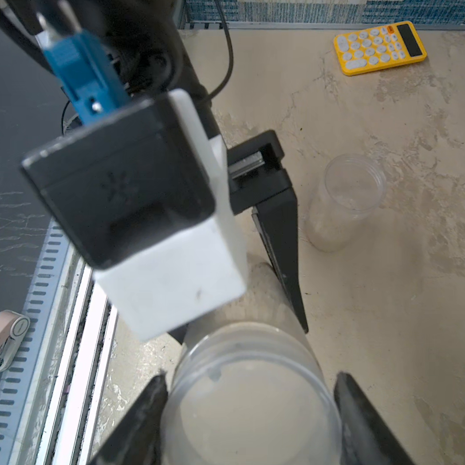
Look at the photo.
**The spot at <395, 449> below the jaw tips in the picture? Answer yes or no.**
yes

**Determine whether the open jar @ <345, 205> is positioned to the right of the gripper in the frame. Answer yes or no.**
yes

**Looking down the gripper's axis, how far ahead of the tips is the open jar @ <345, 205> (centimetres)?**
21.2

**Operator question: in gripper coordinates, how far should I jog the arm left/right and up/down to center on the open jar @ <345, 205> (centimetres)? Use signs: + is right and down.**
[9.4, 2.5]

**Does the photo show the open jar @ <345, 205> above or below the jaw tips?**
above

